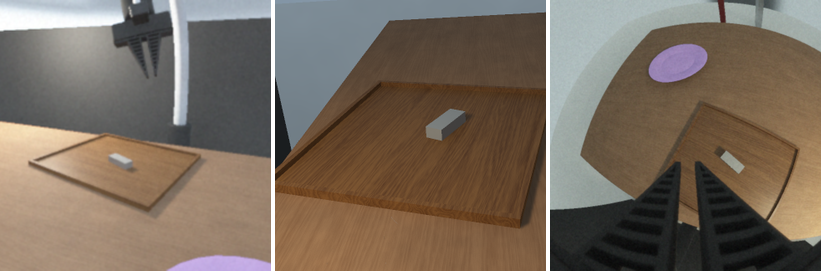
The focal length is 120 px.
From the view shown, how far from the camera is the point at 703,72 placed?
376 mm

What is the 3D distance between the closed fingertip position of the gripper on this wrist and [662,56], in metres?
0.52

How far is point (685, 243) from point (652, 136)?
42.5 centimetres

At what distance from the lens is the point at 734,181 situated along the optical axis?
0.849ft

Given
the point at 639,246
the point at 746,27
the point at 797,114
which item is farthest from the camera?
the point at 746,27

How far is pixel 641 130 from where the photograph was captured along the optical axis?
370 millimetres

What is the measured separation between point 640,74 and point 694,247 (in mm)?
972

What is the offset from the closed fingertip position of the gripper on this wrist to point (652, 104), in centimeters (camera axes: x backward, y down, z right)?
(-28.4, -13.1, -11.3)

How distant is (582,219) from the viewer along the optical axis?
14.04 inches

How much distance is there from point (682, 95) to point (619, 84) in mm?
356

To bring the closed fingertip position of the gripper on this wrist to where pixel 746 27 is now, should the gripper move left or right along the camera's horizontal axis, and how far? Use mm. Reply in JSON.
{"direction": "right", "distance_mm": 337}

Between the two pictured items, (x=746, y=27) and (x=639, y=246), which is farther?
(x=746, y=27)

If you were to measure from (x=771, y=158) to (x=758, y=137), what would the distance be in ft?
0.21

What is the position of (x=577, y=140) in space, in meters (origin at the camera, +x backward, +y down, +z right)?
(-1.439, 0.088, -1.812)

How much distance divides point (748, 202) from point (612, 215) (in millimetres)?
780

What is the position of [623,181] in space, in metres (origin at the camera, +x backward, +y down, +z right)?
(-0.336, 0.150, -0.203)

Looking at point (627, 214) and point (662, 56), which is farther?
point (662, 56)

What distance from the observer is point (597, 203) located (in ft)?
3.33

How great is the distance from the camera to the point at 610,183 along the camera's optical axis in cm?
103.7

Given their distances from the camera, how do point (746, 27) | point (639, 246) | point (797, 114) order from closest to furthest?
point (639, 246), point (797, 114), point (746, 27)

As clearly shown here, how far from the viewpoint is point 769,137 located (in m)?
0.26

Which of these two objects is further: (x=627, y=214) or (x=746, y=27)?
(x=746, y=27)

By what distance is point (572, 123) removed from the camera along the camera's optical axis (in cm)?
166.7

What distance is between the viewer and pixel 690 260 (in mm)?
368

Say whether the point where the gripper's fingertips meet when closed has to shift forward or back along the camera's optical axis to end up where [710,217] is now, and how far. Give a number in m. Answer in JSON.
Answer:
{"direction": "back", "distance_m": 0.064}

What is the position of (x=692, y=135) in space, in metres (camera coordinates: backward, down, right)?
(-0.319, -0.001, 0.018)

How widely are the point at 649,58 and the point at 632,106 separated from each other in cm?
27.5
